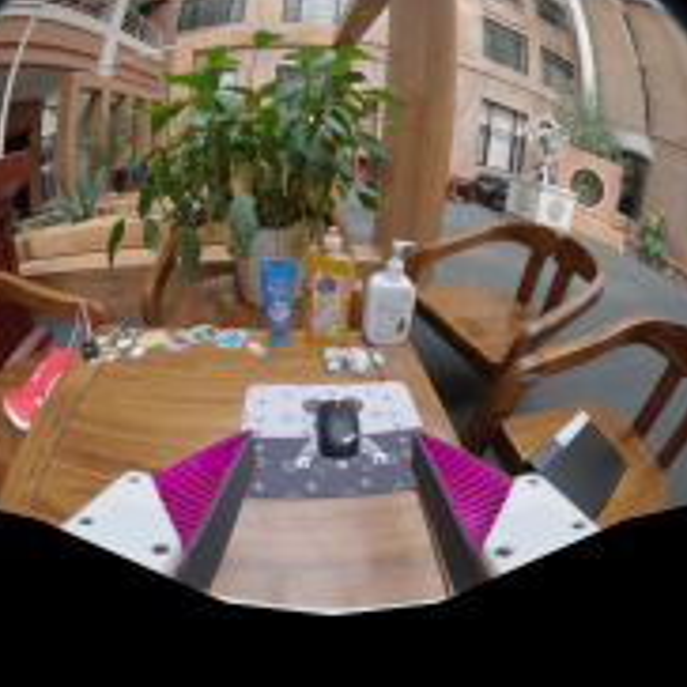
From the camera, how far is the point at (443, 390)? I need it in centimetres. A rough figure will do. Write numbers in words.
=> One hundred forty-seven centimetres.
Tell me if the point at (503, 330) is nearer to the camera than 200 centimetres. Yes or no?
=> Yes.
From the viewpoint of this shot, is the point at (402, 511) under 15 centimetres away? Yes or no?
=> No.
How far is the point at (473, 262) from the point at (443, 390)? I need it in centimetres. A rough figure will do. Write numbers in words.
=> One hundred ninety-five centimetres.
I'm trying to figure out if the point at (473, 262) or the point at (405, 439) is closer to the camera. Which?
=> The point at (405, 439).
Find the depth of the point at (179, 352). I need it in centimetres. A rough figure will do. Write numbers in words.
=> Fifty-six centimetres.
